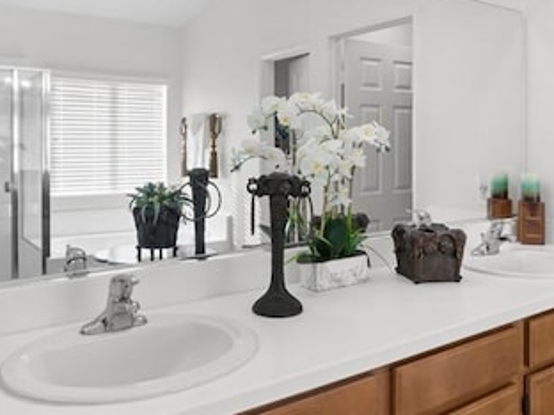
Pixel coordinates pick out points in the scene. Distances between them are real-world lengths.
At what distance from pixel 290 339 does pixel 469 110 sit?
152cm

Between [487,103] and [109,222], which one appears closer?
[109,222]

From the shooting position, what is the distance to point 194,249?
164cm

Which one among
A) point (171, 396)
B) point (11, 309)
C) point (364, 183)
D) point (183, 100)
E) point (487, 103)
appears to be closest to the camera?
point (171, 396)

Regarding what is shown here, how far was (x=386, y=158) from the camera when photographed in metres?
2.10

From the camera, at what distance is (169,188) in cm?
160

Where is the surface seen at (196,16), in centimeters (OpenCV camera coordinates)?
(-23, -54, 163)

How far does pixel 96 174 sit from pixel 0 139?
235 mm

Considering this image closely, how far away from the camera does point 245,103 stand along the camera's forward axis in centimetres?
173

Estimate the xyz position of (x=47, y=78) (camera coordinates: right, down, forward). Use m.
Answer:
(-0.56, -0.32, 1.42)

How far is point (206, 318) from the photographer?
1.38m

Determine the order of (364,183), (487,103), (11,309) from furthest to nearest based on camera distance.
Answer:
(487,103) > (364,183) > (11,309)

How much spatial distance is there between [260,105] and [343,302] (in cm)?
63

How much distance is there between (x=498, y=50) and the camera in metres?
2.48

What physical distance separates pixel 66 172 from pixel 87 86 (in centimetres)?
22

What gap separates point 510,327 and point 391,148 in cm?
80

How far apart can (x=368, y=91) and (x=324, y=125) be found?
0.35 meters

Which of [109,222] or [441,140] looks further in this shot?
[441,140]

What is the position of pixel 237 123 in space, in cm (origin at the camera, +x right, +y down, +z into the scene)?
(-12, -25, 171)

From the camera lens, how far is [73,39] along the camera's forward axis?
1.44 meters

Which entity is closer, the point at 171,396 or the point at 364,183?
the point at 171,396

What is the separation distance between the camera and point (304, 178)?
5.36 feet

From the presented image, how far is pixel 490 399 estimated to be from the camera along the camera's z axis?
4.95ft
